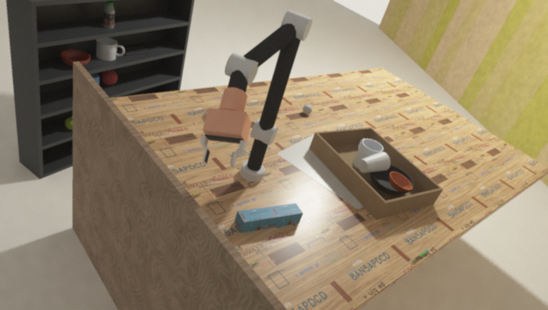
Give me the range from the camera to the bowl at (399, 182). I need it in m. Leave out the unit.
1.52
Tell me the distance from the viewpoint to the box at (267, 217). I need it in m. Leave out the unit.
1.17
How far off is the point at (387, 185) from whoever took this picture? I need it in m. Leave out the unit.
1.54
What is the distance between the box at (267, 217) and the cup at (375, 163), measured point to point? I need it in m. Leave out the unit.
0.49
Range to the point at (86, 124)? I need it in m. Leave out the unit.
1.40
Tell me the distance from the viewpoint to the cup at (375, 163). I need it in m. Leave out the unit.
1.46
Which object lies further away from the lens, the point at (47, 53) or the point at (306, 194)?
point at (47, 53)
